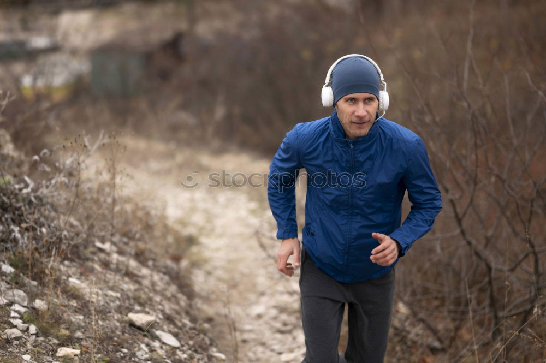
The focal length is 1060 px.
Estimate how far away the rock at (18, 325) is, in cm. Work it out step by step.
Edge pixels: (9, 319), (26, 329)
Physical span: about 10.9 cm
Apparent span = sqrt((26 - 9)^2 + (329 - 319)^2) = 20 px
Depth = focal length * physical span / apparent span = 1060 * 10.9 / 20 = 577.7 cm
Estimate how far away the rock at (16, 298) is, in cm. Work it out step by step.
Edge pixels: (2, 293), (28, 299)
Physical span: about 15.7 cm
Apparent span = sqrt((28 - 2)^2 + (299 - 293)^2) = 27 px
Depth = focal length * physical span / apparent span = 1060 * 15.7 / 27 = 616.4 cm
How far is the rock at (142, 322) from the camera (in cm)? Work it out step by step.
Edge pixels: (127, 314), (154, 322)
Physical span: about 18.2 cm
Apparent span = sqrt((154 - 127)^2 + (322 - 314)^2) = 28 px
Depth = focal length * physical span / apparent span = 1060 * 18.2 / 28 = 689.0 cm
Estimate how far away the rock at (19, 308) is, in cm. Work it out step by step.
Edge pixels: (12, 304), (26, 311)
Physical span: about 8.9 cm
Apparent span = sqrt((26 - 12)^2 + (311 - 304)^2) = 16 px
Depth = focal length * physical span / apparent span = 1060 * 8.9 / 16 = 589.6 cm
